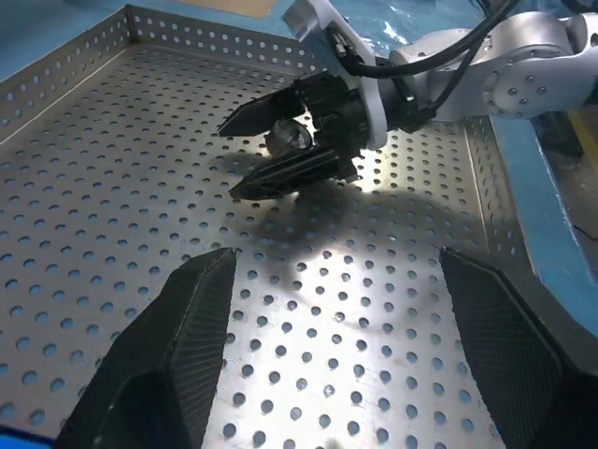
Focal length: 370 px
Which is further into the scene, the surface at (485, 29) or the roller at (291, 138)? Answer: roller at (291, 138)
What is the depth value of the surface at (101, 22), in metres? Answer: 0.383
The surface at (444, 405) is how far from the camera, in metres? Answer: 0.191
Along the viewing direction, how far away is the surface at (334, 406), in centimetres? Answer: 18.6
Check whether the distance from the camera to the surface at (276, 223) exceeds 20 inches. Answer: No
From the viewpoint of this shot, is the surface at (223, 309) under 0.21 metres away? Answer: Yes
